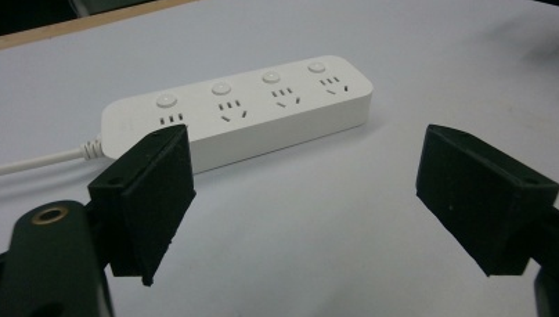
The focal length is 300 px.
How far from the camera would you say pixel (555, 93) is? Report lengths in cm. 28.5 centimetres.
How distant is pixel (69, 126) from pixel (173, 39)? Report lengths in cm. Just about 17.4 centimetres.
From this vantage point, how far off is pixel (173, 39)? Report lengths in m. 0.375 metres or so.
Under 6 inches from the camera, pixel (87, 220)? Yes
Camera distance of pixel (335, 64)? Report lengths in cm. It's about 26.5 centimetres away.
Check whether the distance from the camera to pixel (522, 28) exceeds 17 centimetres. Yes
